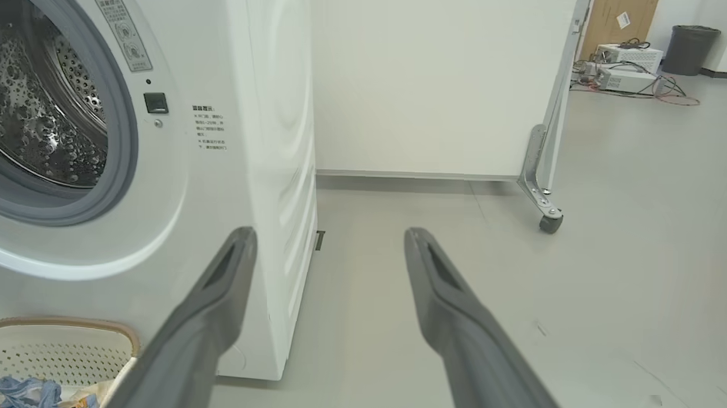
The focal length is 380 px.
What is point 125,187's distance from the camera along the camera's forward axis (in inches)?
16.16

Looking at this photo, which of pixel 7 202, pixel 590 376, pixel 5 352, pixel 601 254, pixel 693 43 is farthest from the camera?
pixel 693 43

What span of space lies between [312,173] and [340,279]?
0.24 m

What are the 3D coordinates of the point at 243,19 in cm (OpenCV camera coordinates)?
(-10.8, -16.6, 34.3)

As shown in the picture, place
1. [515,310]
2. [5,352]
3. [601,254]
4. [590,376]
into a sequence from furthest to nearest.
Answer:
[601,254] > [515,310] > [590,376] > [5,352]

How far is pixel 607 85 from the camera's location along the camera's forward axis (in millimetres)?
2214

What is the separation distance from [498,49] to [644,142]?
36.56 inches

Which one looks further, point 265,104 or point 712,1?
point 712,1

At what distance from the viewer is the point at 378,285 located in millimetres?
792

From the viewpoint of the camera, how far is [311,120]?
785 mm

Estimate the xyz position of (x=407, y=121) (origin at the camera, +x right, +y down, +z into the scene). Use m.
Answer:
(0.109, -0.217, 1.040)

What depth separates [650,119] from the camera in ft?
5.88

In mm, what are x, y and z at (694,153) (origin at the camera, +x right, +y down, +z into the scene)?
(1150, -174, 1465)

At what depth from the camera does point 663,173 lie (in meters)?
1.31

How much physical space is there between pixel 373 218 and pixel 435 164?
0.24 metres

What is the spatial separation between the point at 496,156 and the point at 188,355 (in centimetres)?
109.8

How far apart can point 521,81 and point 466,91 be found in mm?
129

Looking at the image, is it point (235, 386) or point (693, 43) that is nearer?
point (235, 386)

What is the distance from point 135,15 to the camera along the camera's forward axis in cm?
32.5

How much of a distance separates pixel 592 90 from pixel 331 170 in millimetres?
1757

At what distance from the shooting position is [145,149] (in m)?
0.39

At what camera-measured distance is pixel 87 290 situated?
46.2 centimetres

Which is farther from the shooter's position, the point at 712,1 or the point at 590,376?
the point at 712,1
